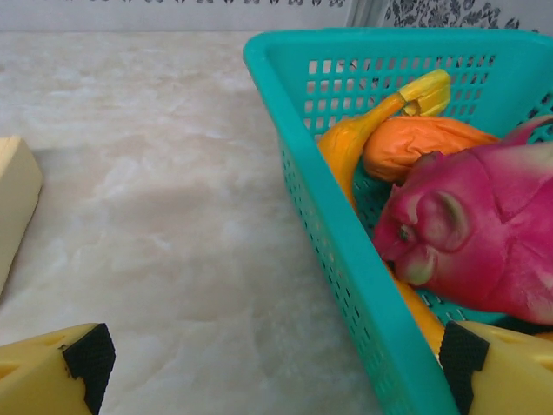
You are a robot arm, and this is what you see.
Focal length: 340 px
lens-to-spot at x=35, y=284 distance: 19.7 centimeters
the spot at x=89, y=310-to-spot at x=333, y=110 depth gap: 6.9 centimeters
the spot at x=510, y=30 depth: 26.8 centimeters
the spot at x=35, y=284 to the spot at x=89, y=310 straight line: 3.8 centimeters
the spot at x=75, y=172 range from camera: 25.7 centimeters
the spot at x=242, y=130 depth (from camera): 31.7 centimeters
